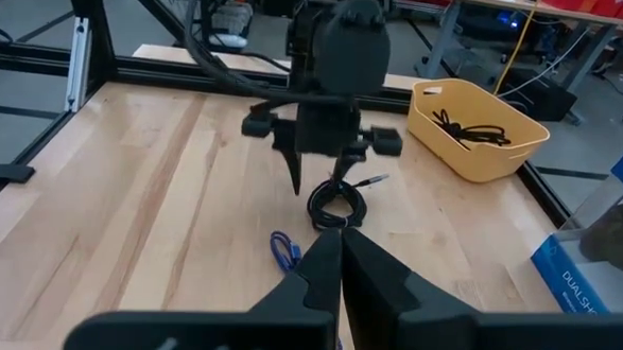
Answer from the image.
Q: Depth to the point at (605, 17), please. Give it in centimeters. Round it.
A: 216 centimeters
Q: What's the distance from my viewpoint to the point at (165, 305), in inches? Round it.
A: 12 inches
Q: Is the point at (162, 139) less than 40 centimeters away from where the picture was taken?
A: Nope
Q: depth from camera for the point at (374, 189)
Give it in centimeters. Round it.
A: 48 centimeters
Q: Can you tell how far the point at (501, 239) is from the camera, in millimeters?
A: 439 millimeters
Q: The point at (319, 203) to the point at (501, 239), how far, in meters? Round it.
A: 0.24 meters
